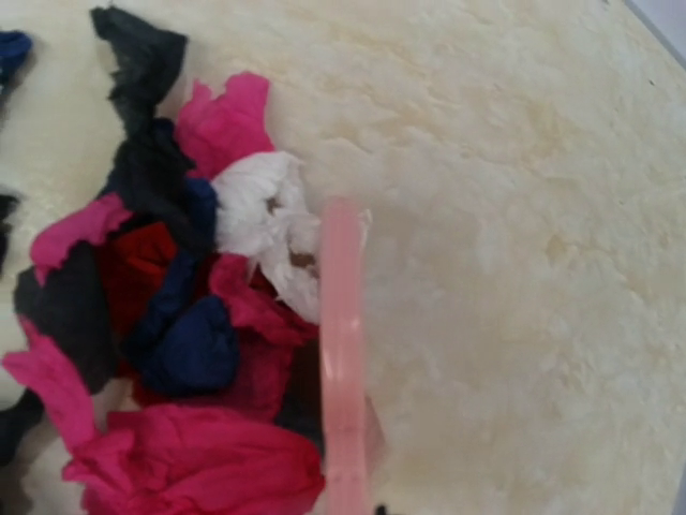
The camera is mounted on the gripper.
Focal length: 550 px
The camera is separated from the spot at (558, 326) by 29.5 cm.
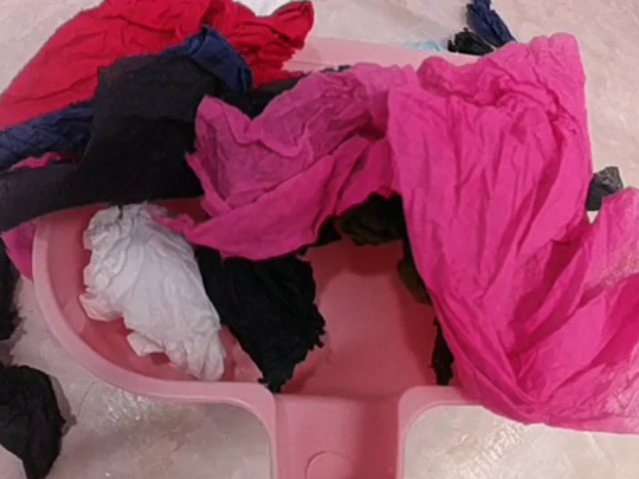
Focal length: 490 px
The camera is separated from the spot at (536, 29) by 31.3 cm.
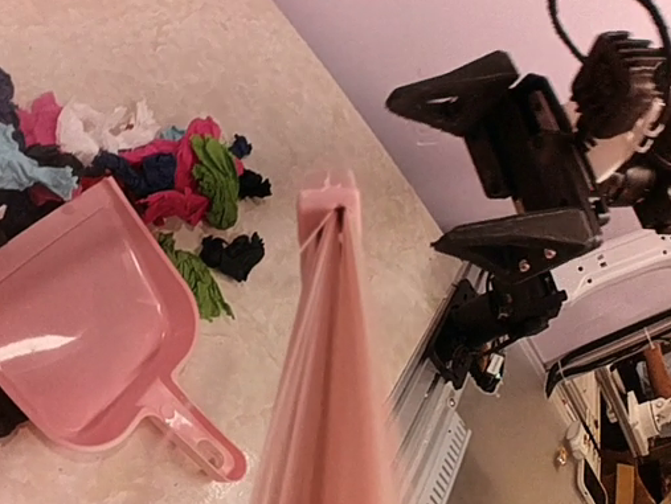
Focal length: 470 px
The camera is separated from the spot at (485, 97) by 24.5 cm.
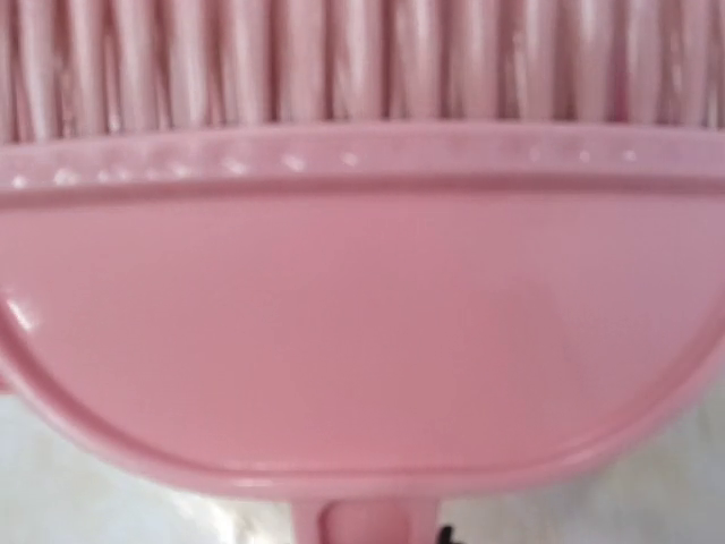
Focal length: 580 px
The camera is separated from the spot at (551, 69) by 6.6 cm.
